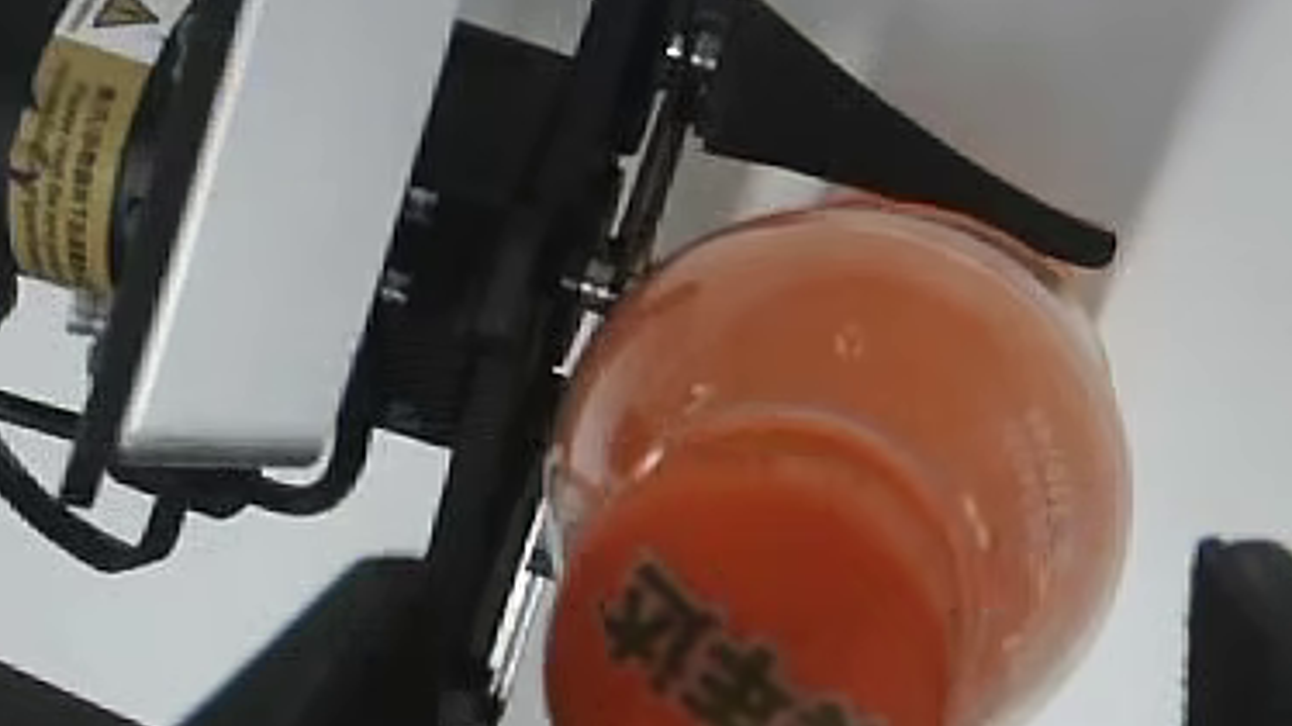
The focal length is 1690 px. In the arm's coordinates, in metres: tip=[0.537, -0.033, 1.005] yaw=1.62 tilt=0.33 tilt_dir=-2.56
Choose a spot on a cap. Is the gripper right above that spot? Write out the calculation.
Cap: at (761, 658)
Where the gripper would land: (817, 679)
Error right in the picture ≈ -0.003 m
Error up in the picture ≈ 0.002 m
Picture right, in the arm's axes = (cos(yaw), sin(yaw)) = (cos(1.62), sin(1.62)) = (-0.049, 0.999)
Picture up, in the arm's axes = (-sin(yaw), cos(yaw)) = (-0.999, -0.049)
Move = error right × picture right + error up × picture up = -0.003 × (-0.049, 0.999) + 0.002 × (-0.999, -0.049) = (-0.002, -0.003) m
Goal = tip + move = (0.537, -0.033) + (-0.002, -0.003) = (0.535, -0.036) m
Distance to move = √((-0.002)² + (-0.003)²) = 0.004 m
Lined up (within 0.02 m)? 0.004 < 0.02, so yes
